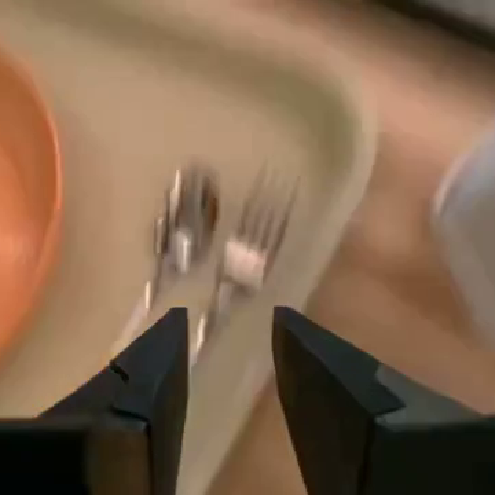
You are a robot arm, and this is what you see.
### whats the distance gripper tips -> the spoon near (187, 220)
Roughly 17 cm

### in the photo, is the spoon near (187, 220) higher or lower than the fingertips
Higher

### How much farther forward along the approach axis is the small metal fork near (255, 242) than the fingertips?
Roughly 15 cm

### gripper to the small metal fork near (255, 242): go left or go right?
Right

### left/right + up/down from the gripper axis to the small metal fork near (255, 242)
Right by 3 cm, down by 3 cm

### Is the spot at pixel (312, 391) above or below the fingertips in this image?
Below

